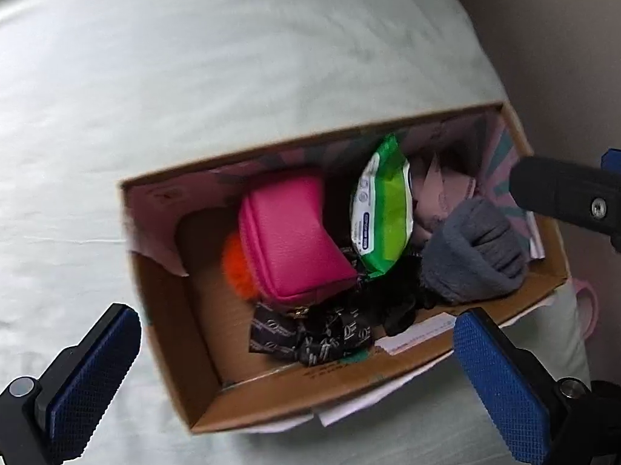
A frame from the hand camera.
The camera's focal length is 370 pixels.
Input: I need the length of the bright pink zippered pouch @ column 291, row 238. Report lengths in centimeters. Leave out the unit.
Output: 9
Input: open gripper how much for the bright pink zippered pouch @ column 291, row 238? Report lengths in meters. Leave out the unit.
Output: 0.06
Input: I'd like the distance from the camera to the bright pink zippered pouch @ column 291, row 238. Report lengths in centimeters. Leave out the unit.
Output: 24
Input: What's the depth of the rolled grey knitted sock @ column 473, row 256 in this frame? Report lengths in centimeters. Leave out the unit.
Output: 24
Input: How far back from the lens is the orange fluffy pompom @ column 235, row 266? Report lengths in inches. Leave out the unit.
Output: 11
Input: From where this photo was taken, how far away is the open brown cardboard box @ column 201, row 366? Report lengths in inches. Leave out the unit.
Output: 10
